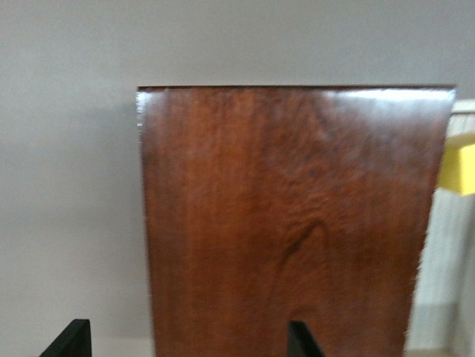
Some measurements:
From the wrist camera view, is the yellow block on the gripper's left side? No.
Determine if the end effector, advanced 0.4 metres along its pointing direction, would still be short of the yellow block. No.
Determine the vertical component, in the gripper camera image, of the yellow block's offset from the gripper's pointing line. 0.083 metres up.
